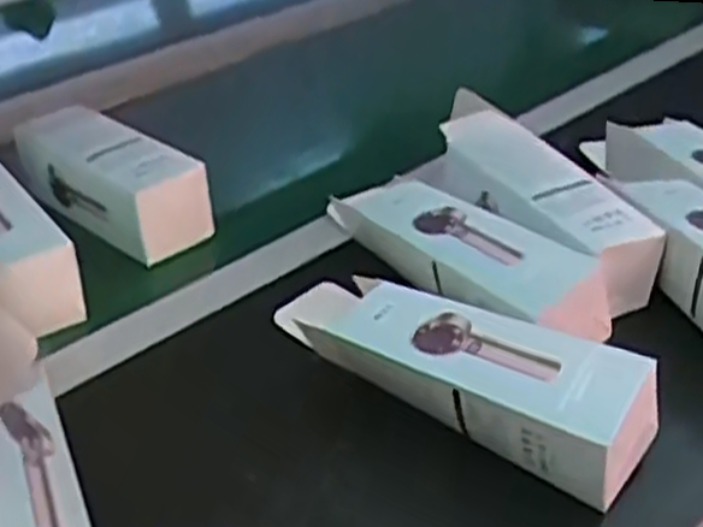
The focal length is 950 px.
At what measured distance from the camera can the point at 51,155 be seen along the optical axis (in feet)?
2.292

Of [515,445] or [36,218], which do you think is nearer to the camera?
[515,445]

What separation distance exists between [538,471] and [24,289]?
0.331m

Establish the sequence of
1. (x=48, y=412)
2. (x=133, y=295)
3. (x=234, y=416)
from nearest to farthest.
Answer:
(x=48, y=412)
(x=234, y=416)
(x=133, y=295)

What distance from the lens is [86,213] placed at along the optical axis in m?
0.696

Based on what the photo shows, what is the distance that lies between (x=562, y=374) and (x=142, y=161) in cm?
34.1

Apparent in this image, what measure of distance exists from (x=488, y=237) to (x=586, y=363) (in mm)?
132

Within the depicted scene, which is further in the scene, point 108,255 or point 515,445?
point 108,255

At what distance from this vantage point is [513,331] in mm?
497

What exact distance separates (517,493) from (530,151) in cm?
25.8

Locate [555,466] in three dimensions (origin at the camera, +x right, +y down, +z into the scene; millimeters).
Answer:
(102, 101, 475)

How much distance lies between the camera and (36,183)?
73.9 centimetres

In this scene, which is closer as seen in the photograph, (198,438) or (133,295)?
(198,438)

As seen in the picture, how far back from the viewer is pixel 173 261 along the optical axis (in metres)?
0.679

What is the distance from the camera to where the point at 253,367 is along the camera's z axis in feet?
1.780

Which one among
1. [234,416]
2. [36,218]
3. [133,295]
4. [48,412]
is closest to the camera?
[48,412]

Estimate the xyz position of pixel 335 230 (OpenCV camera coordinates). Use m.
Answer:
(-0.012, -0.024, 0.695)

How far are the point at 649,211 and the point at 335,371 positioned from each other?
222 millimetres

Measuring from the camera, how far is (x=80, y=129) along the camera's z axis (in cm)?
70.8

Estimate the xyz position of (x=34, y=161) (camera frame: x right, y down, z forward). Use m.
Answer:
(-0.245, -0.078, 0.729)

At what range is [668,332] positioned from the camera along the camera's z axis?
611mm

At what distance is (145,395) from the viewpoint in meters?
0.526

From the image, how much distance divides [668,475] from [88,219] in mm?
434
